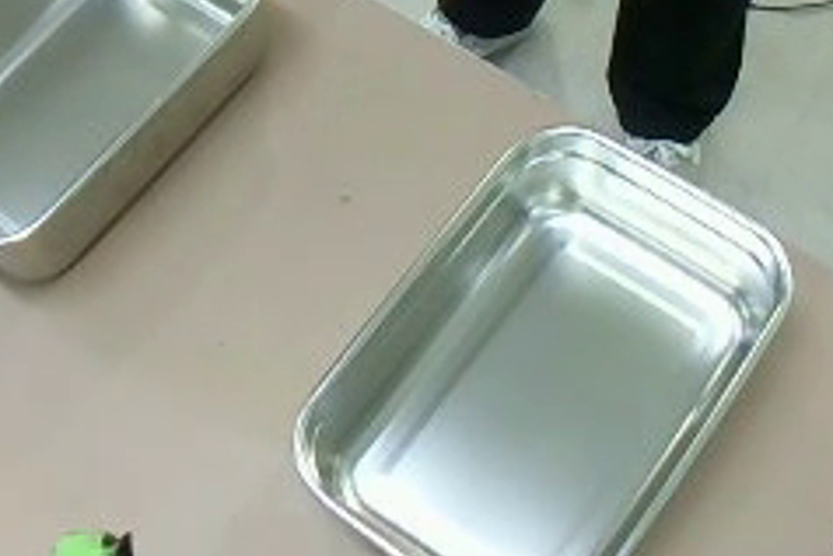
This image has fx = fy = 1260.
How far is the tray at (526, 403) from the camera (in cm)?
48.7
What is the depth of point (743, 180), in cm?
157.8
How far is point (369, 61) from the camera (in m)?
0.594
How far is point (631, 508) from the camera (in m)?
0.459
